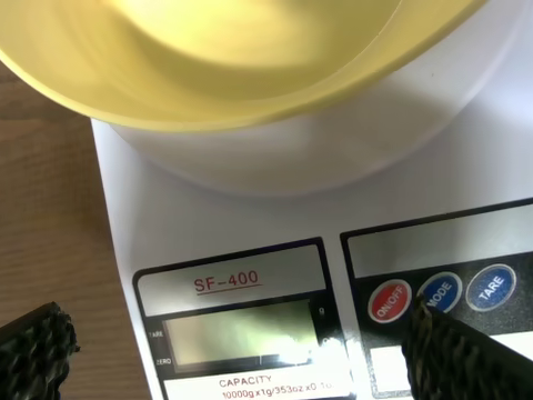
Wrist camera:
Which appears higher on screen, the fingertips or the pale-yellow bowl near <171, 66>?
the pale-yellow bowl near <171, 66>
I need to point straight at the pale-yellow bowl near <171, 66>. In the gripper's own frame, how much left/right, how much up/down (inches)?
0.7 inches left, 2.4 inches up
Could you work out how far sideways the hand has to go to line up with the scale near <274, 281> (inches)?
0.5 inches right
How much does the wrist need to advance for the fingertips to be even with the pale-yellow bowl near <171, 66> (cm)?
about 4.1 centimeters
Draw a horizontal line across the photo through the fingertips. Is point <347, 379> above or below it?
below
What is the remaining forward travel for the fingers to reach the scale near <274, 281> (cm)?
about 2.4 centimeters
